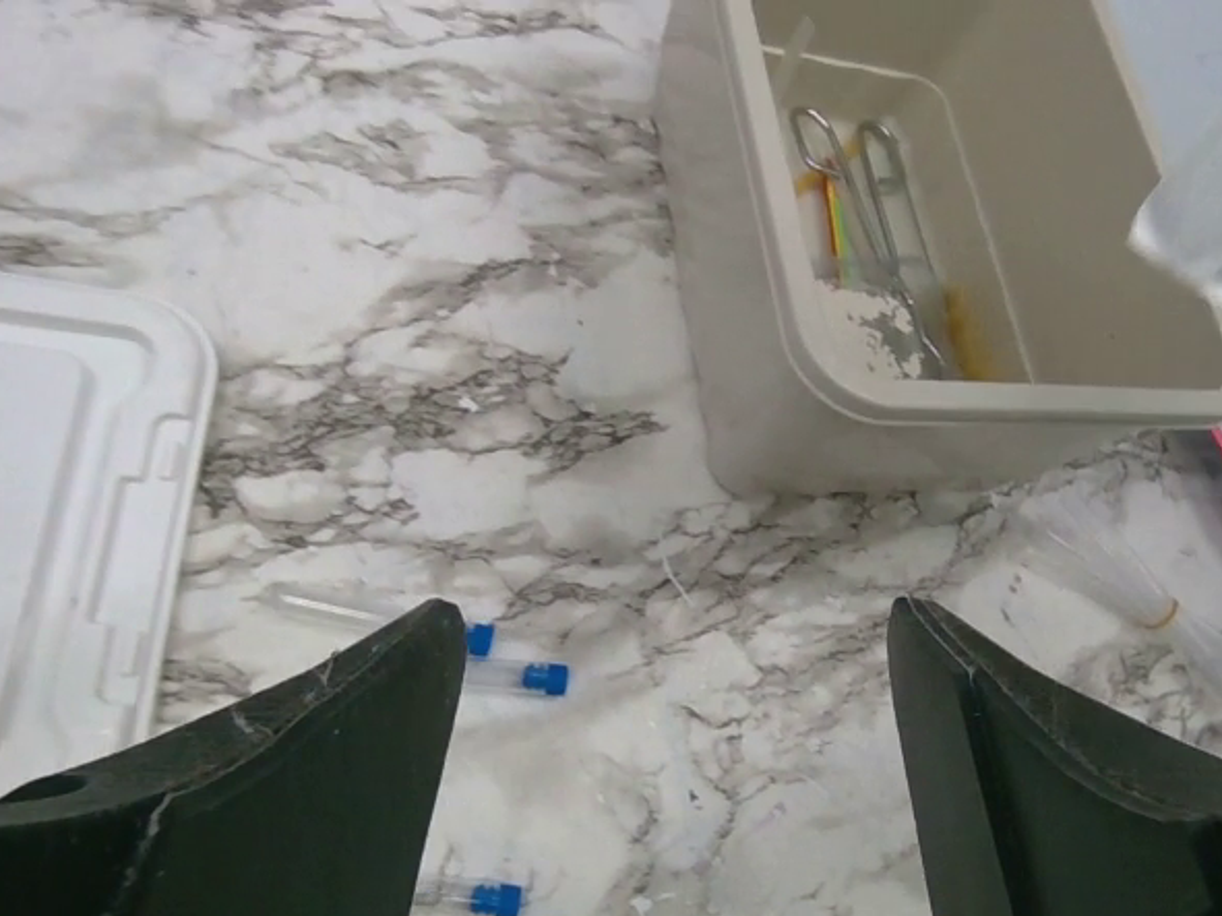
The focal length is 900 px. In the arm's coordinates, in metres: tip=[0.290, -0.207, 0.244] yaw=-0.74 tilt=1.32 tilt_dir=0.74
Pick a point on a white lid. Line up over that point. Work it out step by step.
White lid: pixel (23, 383)
Going straight down, the gripper lands at: (493, 791)
Offset right in the picture ≈ -0.186 m
Offset up in the picture ≈ 0.132 m
Picture right, in the arm's axes = (cos(yaw), sin(yaw)) = (cos(-0.74), sin(-0.74)) = (0.738, -0.674)
Picture up, in the arm's axes = (-sin(yaw), cos(yaw)) = (0.674, 0.738)
Move = offset right × picture right + offset up × picture up = -0.186 × (0.738, -0.674) + 0.132 × (0.674, 0.738) = (-0.048, 0.223) m
New position = tip + move = (0.290, -0.207) + (-0.048, 0.223) = (0.242, 0.016) m
Length of the move = √((-0.048)² + 0.223²) = 0.228 m
Lined up already (within 0.02 m)? 0.228 ≥ 0.02, so no
